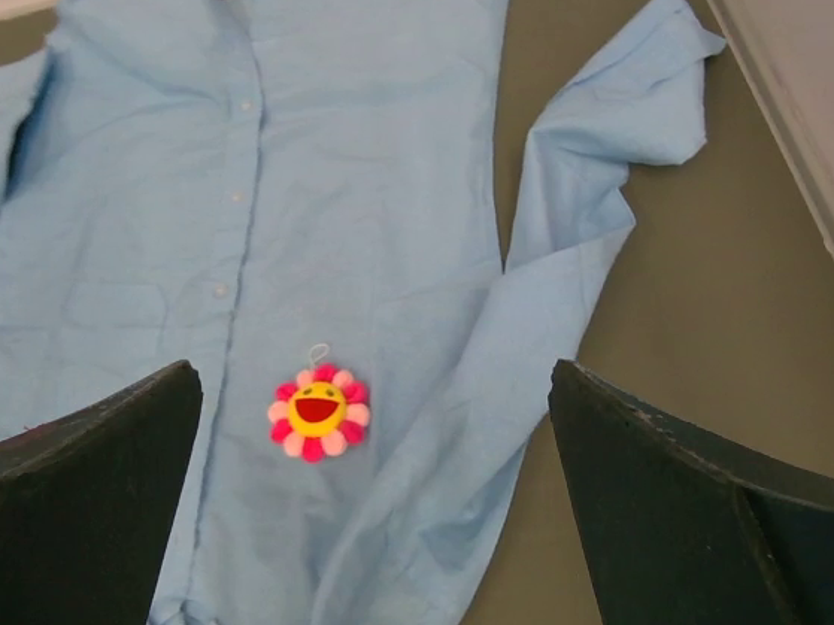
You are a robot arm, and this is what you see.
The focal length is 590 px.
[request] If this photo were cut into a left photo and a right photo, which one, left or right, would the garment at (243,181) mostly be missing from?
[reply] right
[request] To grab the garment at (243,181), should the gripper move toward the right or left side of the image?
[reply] left
